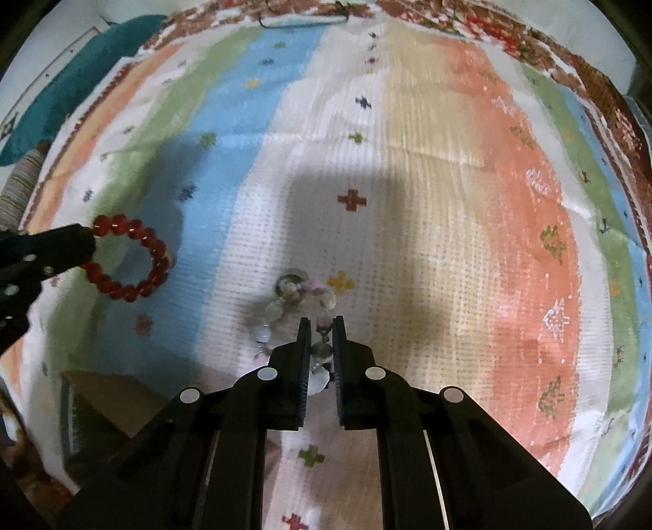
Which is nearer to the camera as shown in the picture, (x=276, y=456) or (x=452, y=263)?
(x=276, y=456)

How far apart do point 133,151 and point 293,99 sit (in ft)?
0.67

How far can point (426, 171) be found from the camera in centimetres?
17.4

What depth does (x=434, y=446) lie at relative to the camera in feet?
0.19

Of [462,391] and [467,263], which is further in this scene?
[467,263]

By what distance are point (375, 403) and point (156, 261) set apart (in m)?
0.17

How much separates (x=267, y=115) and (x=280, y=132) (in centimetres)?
3.4

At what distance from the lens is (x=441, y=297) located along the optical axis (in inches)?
5.78

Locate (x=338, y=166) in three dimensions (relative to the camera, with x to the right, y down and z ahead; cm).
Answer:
(1.0, -7.5, 17.9)

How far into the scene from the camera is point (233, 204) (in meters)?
0.18

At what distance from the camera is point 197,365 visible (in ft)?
0.47

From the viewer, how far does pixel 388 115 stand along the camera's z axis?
0.643 feet

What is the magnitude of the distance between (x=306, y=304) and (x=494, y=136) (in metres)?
0.25

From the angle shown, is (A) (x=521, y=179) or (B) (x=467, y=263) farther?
(A) (x=521, y=179)

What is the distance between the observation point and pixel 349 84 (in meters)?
0.21

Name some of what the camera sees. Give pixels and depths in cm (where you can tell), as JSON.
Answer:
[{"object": "striped cloth", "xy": [428, 204], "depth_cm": 16.5}, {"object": "pale bead bracelet", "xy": [295, 299]}]

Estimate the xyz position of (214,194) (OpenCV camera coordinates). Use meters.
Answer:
(-0.088, -0.057, 0.181)

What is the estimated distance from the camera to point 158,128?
0.734 feet
